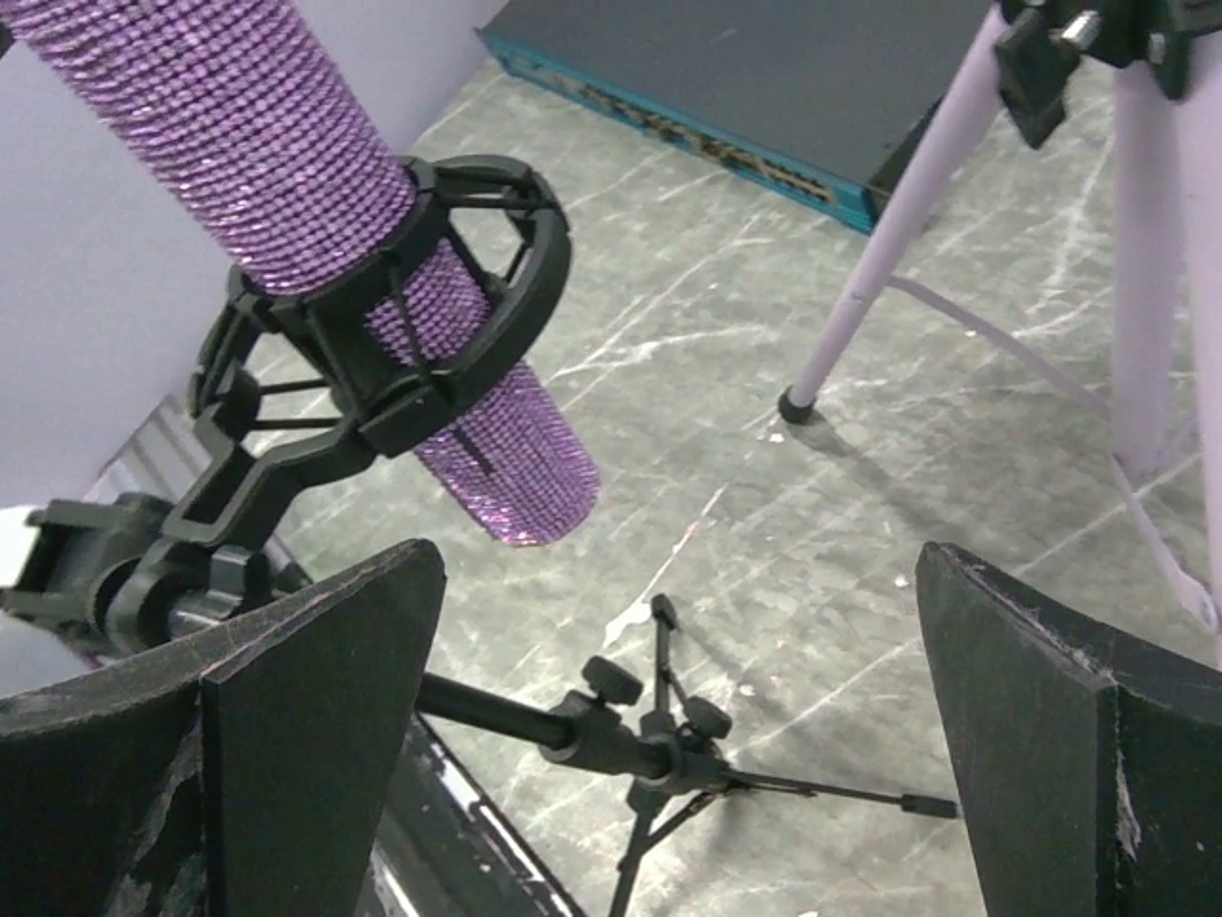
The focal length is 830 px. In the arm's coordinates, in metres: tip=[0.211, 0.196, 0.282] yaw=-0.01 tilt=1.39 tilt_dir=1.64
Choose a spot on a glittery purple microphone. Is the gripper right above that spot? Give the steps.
Glittery purple microphone: at (209, 77)
Where the gripper would land: (941, 770)
Error right in the image ≈ -0.058 m
Error up in the image ≈ 0.071 m
Image right, in the arm's axes = (cos(yaw), sin(yaw)) = (cos(-0.01), sin(-0.01)) = (1.000, -0.010)
Image up, in the arm's axes = (-sin(yaw), cos(yaw)) = (0.010, 1.000)
Move = error right * image right + error up * image up = -0.058 * (1.000, -0.010) + 0.071 * (0.010, 1.000) = (-0.057, 0.072) m
Target = tip + move = (0.211, 0.196) + (-0.057, 0.072) = (0.154, 0.268) m
Length of the move = sqrt((-0.057)^2 + 0.072^2) = 0.092 m
Lined up (within 0.02 m)? 0.092 >= 0.02, so no
